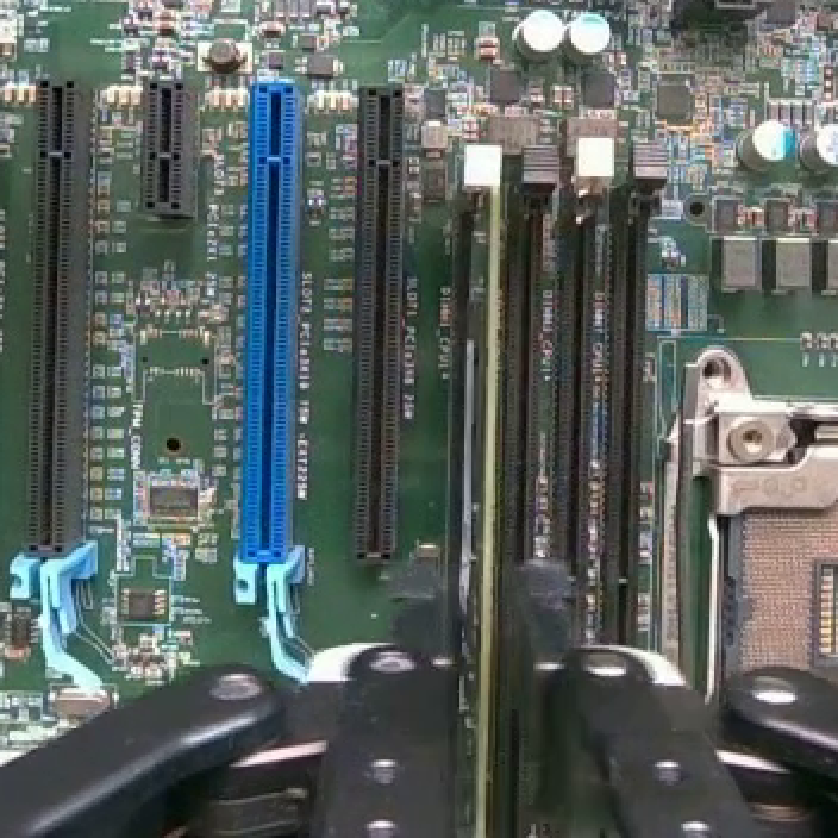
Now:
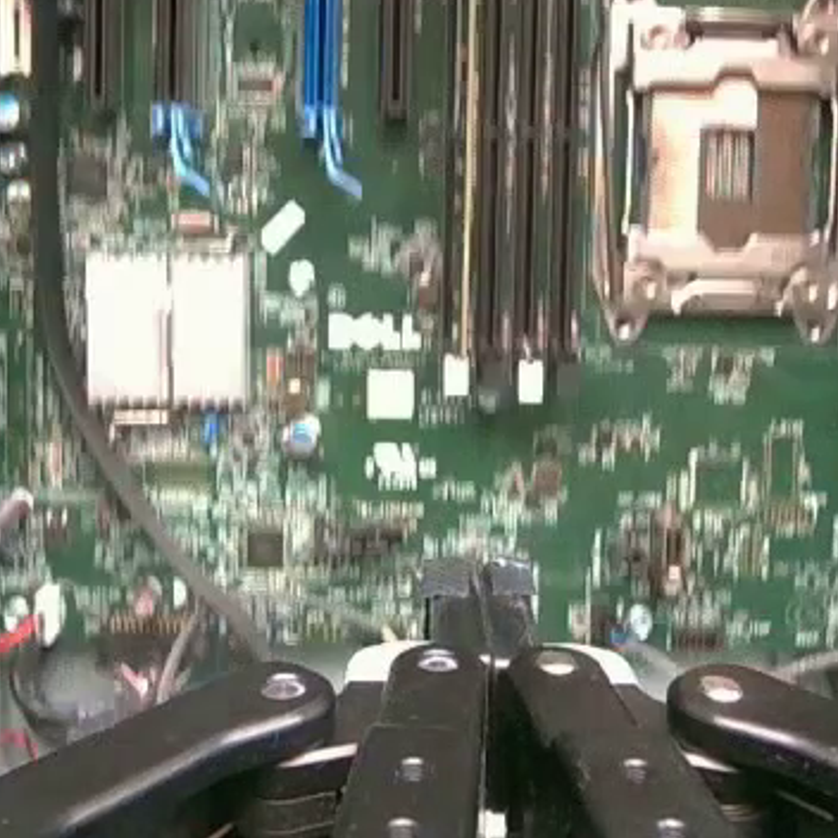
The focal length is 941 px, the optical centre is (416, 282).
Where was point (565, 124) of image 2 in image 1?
[620, 554]
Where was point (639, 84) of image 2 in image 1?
[725, 506]
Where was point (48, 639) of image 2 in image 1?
out of view
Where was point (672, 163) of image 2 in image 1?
[773, 613]
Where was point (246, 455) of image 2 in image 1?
out of view
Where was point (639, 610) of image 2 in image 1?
out of view
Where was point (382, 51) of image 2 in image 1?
[355, 461]
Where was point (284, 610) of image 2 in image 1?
out of view
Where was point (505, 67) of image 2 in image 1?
[534, 477]
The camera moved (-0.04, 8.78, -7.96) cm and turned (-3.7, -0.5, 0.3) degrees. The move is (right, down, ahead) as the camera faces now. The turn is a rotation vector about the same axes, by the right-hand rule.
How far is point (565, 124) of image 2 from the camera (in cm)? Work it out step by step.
Same point in image 1: (620, 554)
Lens distortion: small
With the camera's turn undone = (620, 554) rotated by (3.7, 0.5, -0.3) degrees = (626, 489)
Disparity in y = 489 − 124 = 365 px
Pixels from centre = 489 − 282 = 207 px
Depth = (focal length × move down − pixels from centre × move ahead) / disparity = (941 × 8.78 − 207 × (-7.96)) / 365 = (8261.98 − (-1647.72)) / 365 = 9909.7 / 365 = 27.1 cm
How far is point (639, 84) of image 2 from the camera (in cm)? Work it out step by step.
Same point in image 1: (725, 506)
Lens distortion: small
With the camera's turn undone = (725, 506) rotated by (3.7, 0.5, -0.3) degrees = (731, 442)
Disparity in y = 442 − 84 = 358 px
Pixels from centre = 442 − 282 = 160 px
Depth = (focal length × move down − pixels from centre × move ahead) / disparity = (941 × 8.78 − 160 × (-7.96)) / 358 = (8261.98 − (-1273.6)) / 358 = 9535.58 / 358 = 26.6 cm
